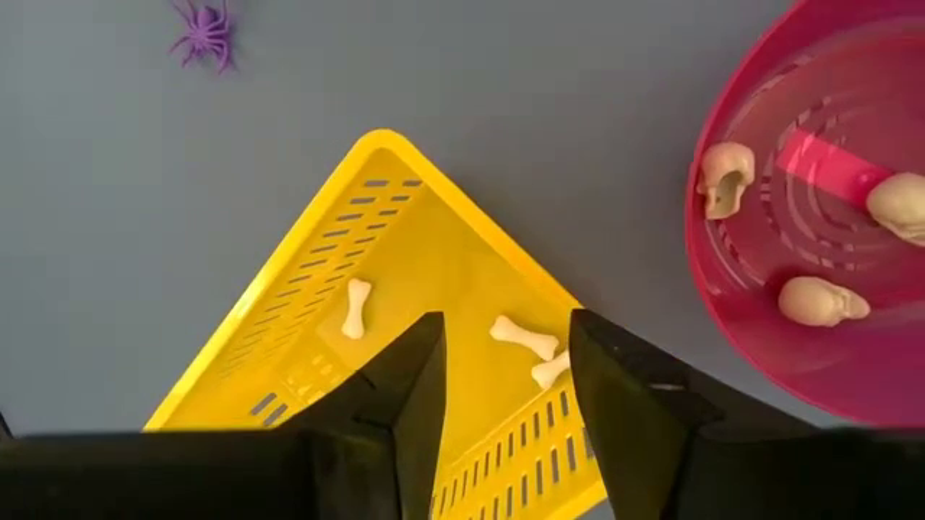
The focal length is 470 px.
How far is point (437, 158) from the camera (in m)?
0.17
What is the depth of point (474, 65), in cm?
16.2
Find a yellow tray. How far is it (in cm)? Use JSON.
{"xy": [390, 230], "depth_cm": 18.2}
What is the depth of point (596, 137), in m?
0.16
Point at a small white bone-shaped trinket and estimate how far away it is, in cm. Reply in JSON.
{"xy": [547, 370], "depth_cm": 17.7}
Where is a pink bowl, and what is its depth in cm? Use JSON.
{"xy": [820, 106], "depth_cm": 14.0}
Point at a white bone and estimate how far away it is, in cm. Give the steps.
Position in the image: (506, 331)
Edges: (494, 325), (554, 350)
Size in pixels = sqrt((554 - 494)^2 + (350 - 325)^2) = 65 px
Physical size ≈ 2.4 cm
Depth = focal length * physical size / size in pixels = 470 * 2.4 / 65 = 17.4 cm
